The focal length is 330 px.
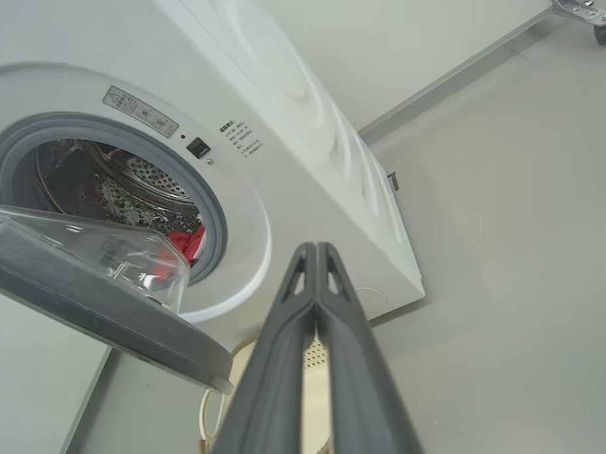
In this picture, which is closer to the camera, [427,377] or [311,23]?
[427,377]

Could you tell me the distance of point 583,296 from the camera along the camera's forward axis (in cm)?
41.5

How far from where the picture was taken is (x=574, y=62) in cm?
66.0

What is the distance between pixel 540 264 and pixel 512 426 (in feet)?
0.74

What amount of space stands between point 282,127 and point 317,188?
7.8cm

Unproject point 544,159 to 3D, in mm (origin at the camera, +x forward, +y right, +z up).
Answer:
(575, 427, 120)

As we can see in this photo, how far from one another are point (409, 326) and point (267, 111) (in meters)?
0.41

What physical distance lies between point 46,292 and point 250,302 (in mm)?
351

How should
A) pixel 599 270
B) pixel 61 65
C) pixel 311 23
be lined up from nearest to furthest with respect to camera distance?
pixel 61 65 → pixel 599 270 → pixel 311 23

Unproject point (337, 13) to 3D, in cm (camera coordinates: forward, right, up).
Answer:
(71.9, 7.7, 47.5)

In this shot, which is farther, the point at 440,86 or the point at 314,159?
the point at 440,86

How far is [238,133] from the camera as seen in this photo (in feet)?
1.09

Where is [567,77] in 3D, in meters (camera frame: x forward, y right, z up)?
(0.650, 0.538, 0.304)

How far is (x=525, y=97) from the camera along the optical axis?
69.4 cm

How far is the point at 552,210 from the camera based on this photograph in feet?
1.68

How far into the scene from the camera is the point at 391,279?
0.50 metres

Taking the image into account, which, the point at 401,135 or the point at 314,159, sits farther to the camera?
the point at 401,135

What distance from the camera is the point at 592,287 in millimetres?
415

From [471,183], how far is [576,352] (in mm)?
351

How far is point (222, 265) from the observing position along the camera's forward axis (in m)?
0.49

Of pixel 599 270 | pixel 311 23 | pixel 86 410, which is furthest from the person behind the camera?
pixel 86 410

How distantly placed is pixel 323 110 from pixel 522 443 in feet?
1.68

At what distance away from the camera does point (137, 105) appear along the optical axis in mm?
326
